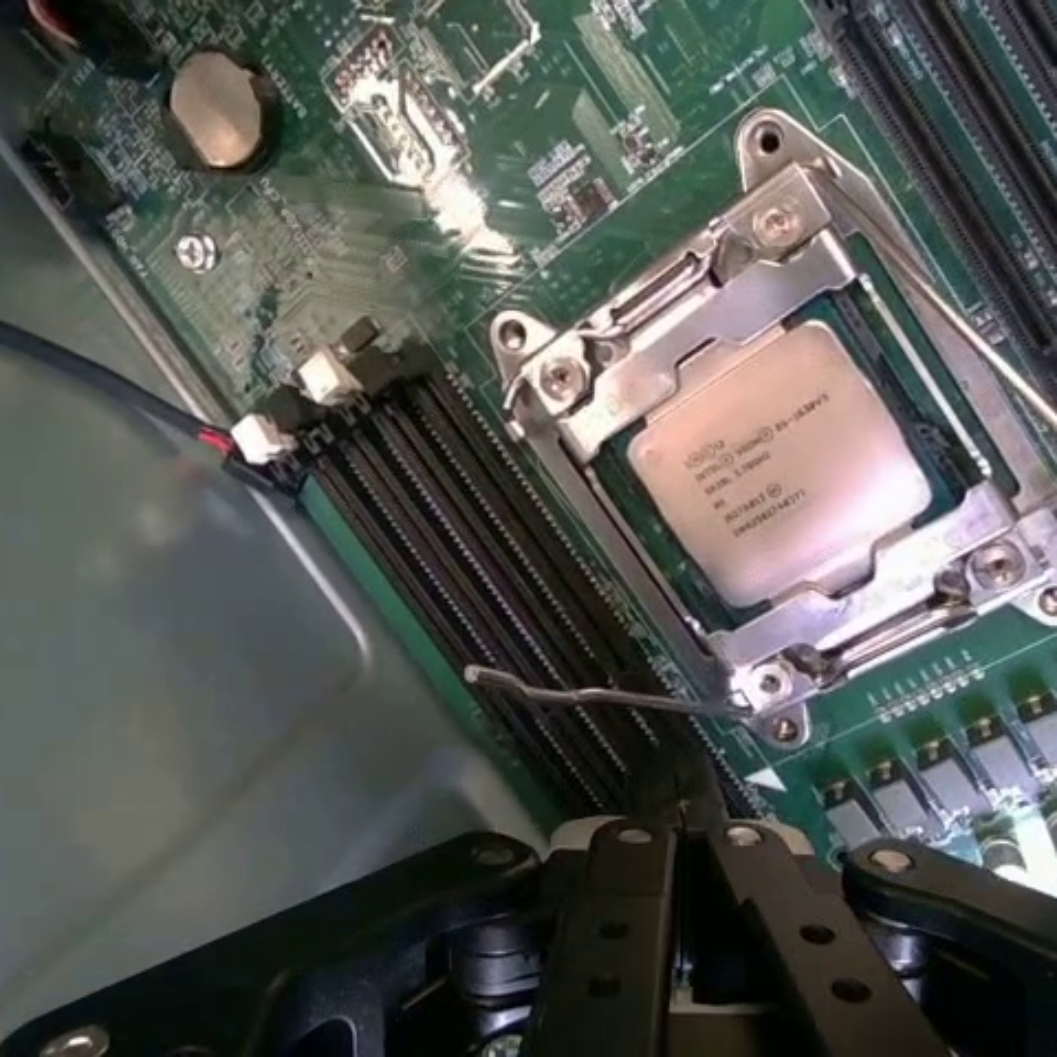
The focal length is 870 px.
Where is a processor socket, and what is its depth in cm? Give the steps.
Position in the image: (776, 467)
Edges: (683, 542), (885, 408)
Size in pixels = √((885 - 683)² + (542 - 408)²) = 242 px
Actual size ≈ 4.2 cm
Depth = focal length · actual size / size in pixels = 870 · 4.2 / 242 = 15.1 cm
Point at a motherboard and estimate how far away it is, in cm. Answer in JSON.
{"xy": [707, 353], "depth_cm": 15.1}
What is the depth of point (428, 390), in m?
0.168
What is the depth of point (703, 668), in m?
0.174
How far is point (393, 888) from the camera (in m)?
0.096
